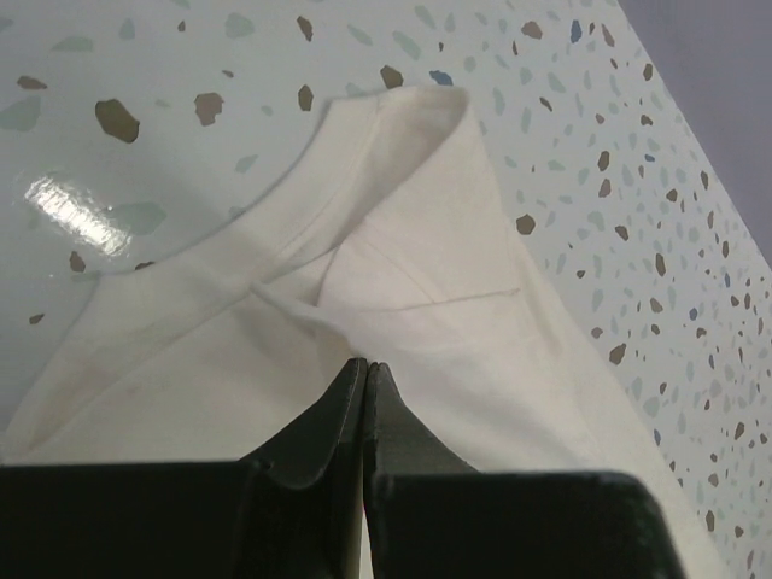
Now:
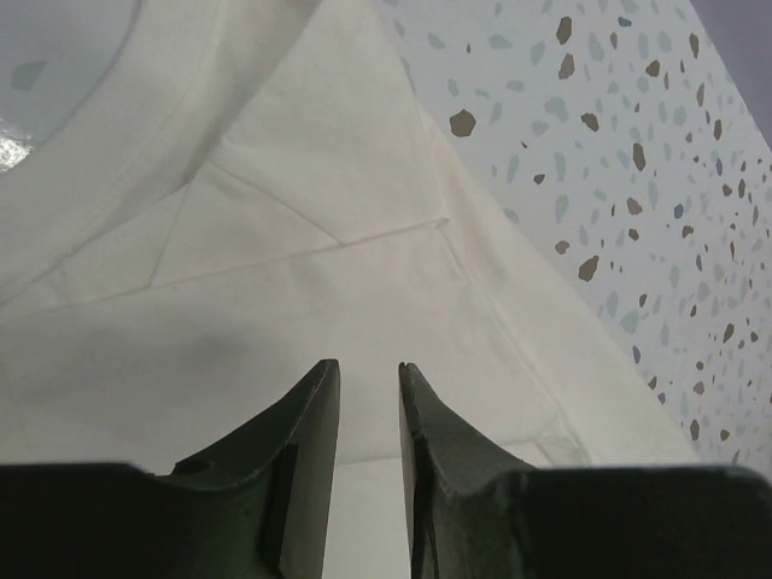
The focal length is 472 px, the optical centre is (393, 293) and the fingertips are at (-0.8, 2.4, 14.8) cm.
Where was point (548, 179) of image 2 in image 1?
[587, 274]
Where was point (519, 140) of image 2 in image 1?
[567, 242]
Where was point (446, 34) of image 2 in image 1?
[518, 157]
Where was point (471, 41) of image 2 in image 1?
[535, 164]
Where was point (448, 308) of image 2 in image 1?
[516, 358]
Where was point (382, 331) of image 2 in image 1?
[464, 373]
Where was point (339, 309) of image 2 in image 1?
[434, 351]
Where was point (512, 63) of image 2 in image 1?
[564, 182]
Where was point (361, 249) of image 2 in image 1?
[453, 306]
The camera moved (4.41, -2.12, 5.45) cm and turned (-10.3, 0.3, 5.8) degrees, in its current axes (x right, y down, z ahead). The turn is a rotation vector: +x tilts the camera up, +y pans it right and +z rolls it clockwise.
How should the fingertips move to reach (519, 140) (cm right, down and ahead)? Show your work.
Match in image 1: (567, 242)
Lens distortion: small
Without the rotation = (567, 242) rotated by (10.3, -0.3, -5.8) degrees = (560, 136)
Disparity in x = 560 - 519 = 41 px
Pixels from centre = 560 - 393 = 167 px
Depth = (focal length × move right - pixels from centre × move ahead) / disparity = (472 × 4.41 - 167 × 5.45) / 41 = (2081.52 - 910.15) / 41 = 1171.37 / 41 = 28.6 cm
Right of the camera = (x - centre x) × depth / focal length = (519 - 393) × 28.6 / 472 = 7.6 cm
Down from the camera = (y - centre y) × depth / focal length = (140 - 293) × 28.6 / 472 = -9.3 cm
Offset = (right, down, depth) - fingertips = (7.6, -9.3, 28.6) - (-0.8, 2.4, 14.8) = (8.4, -11.7, 13.8) cm
Between the fingers? no
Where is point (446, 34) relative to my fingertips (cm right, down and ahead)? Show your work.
Match in image 1: (518, 157)
Lens distortion: small
Without the rotation = (518, 157) rotated by (10.3, -0.3, -5.8) degrees = (505, 46)
Disparity in x = 505 - 446 = 59 px
Pixels from centre = 505 - 393 = 112 px
Depth = (focal length × move right - pixels from centre × move ahead) / disparity = (472 × 4.41 - 112 × 5.45) / 59 = (2081.52 - 610.4) / 59 = 1471.12 / 59 = 24.9 cm
Right of the camera = (x - centre x) × depth / focal length = (446 - 393) × 24.9 / 472 = 2.8 cm
Down from the camera = (y - centre y) × depth / focal length = (34 - 293) × 24.9 / 472 = -13.7 cm
Offset = (right, down, depth) - fingertips = (2.8, -13.7, 24.9) - (-0.8, 2.4, 14.8) = (3.6, -16.1, 10.1) cm
Between the fingers? no
